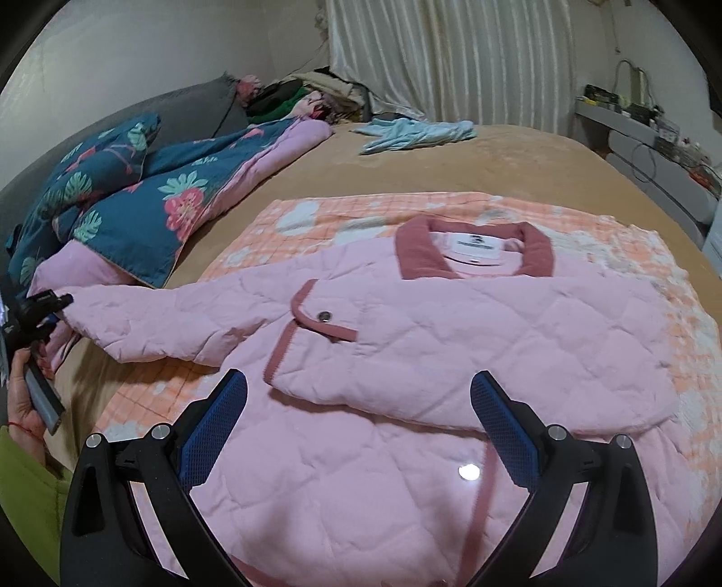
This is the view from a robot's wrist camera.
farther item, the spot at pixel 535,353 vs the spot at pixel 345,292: The spot at pixel 345,292.
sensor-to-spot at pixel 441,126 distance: 918 mm.
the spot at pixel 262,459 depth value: 196 mm.
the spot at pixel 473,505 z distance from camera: 147 mm.
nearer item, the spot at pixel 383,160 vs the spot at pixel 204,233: The spot at pixel 204,233.
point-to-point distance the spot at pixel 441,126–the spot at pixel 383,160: 373 mm.
